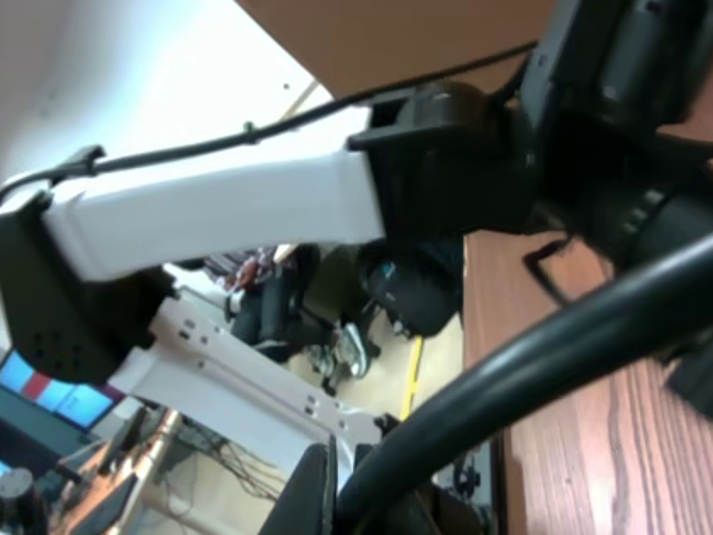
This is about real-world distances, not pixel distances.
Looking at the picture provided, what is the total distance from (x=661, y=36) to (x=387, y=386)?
7.348 feet

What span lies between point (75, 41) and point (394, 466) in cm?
290.1

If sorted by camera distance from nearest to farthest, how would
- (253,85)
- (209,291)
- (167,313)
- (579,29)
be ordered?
(579,29) → (167,313) → (253,85) → (209,291)

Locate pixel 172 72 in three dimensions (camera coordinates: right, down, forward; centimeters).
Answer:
(-83.6, -88.6, 248.6)

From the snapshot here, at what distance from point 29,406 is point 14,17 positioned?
68.69 inches

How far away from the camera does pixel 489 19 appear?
2.365 ft

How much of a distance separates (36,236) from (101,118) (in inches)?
105.22

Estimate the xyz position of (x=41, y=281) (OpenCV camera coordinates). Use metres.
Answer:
(-0.171, 0.008, 0.296)

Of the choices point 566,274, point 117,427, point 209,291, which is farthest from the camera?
point 209,291

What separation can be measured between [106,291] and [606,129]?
0.28 metres

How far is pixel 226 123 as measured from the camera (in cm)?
257.6

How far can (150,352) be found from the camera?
1.117 feet

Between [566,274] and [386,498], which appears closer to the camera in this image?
[386,498]

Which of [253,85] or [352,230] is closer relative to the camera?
[352,230]

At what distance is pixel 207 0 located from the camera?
230.3 cm

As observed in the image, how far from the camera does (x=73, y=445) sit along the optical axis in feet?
6.32

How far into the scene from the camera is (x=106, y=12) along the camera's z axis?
93.67 inches

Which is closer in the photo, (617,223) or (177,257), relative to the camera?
(617,223)

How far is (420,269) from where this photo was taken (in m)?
2.26

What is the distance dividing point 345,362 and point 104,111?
167.9 cm

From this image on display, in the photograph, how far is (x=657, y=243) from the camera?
0.723 feet

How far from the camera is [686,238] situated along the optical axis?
0.703 feet

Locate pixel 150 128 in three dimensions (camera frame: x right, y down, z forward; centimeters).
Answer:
(-99.2, -66.9, 263.6)
